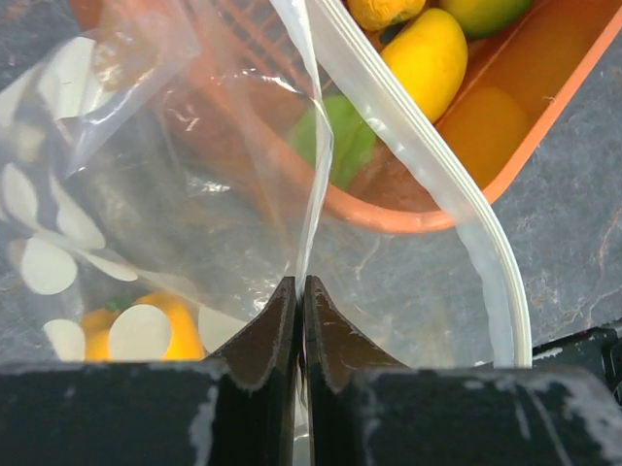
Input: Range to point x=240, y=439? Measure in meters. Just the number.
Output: 0.044
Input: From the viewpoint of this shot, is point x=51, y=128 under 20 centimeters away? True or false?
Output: False
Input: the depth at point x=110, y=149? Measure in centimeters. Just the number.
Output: 26.2
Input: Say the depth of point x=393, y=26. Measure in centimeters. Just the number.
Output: 33.3
